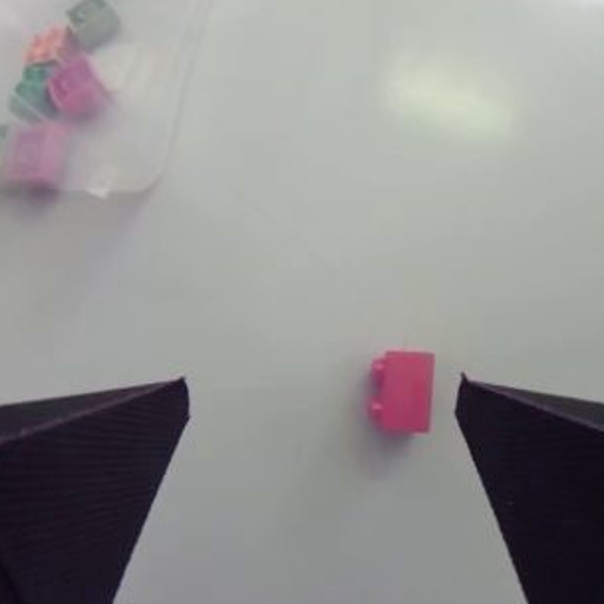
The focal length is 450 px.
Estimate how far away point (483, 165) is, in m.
0.217
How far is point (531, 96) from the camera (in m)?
0.224
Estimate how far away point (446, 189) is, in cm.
21.6
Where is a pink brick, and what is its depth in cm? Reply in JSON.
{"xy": [404, 368], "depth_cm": 16.9}
